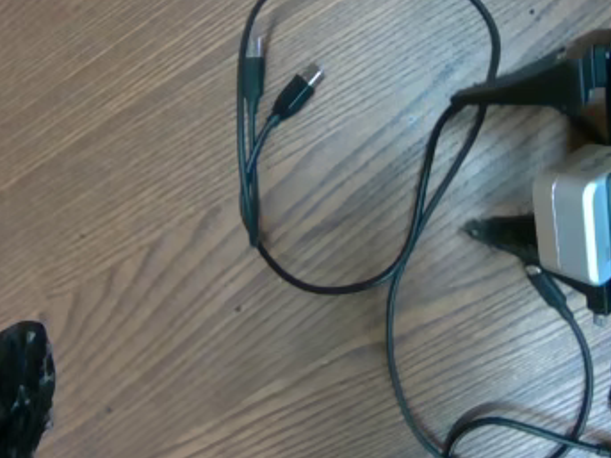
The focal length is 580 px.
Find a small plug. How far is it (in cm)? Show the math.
Location: (296, 91)
Edge pixels: (278, 116), (318, 66)
Size in the image = √((318 − 278)² + (116 − 66)²) = 64 px
True size ≈ 4.2 cm
Distance = focal length × true size / size in the image = 580 × 4.2 / 64 = 38.1 cm
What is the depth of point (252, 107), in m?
0.383
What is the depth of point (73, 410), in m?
0.392
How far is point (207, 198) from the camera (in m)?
0.387
